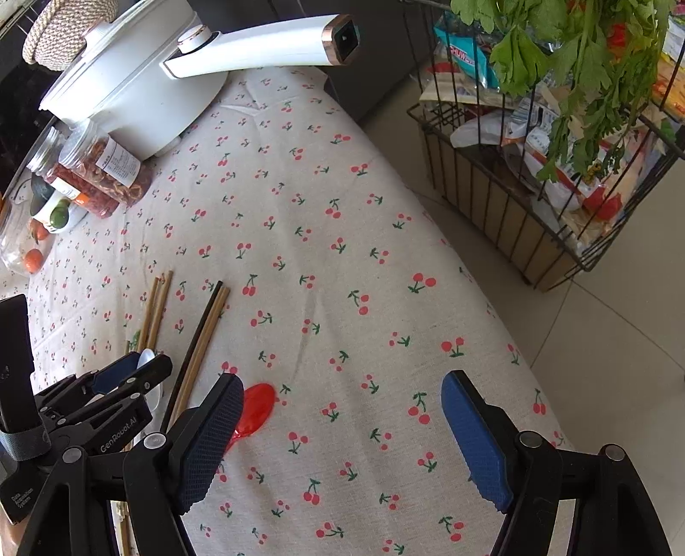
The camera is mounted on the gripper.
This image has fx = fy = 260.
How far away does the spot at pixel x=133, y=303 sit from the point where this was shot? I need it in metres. 0.272 m.
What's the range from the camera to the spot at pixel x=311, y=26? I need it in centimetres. 17.0 cm.
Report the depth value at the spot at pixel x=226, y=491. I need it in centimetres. 18.6 cm.
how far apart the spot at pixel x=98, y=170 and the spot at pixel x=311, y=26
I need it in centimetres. 27.3 cm.
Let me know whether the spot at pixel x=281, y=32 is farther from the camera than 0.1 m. Yes.
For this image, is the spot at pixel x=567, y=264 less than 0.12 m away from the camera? No.
